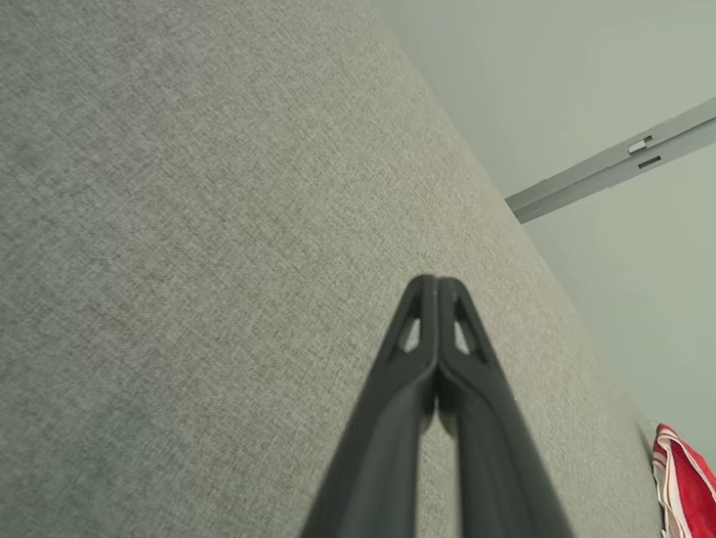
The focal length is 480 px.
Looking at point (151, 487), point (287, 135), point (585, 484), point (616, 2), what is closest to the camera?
point (151, 487)

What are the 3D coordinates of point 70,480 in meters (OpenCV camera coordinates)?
(-0.069, 0.051, 0.123)

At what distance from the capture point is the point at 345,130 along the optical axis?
9.94 inches

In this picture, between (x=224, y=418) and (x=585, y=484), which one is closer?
(x=224, y=418)

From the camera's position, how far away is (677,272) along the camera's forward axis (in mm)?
756

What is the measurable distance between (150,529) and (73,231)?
0.271 feet

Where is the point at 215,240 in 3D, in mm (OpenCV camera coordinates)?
(-48, -10, 171)

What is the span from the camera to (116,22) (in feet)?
0.57

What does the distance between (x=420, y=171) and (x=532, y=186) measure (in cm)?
51.2

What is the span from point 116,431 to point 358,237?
0.13m

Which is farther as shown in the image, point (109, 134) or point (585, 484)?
point (585, 484)

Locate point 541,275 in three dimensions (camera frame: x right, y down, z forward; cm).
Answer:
(16.3, 0.6, 40.8)

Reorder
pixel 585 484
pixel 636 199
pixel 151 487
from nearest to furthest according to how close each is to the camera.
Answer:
pixel 151 487
pixel 585 484
pixel 636 199

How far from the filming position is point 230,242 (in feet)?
0.57

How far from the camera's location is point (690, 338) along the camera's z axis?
0.82 metres

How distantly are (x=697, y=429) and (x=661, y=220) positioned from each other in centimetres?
55.3

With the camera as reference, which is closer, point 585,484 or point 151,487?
point 151,487

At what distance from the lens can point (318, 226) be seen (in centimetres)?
21.0

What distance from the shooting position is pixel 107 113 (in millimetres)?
158

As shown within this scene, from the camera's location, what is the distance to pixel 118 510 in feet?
0.42

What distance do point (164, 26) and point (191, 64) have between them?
0.052ft

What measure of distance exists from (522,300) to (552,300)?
7.7 centimetres

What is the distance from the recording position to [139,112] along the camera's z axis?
166 mm
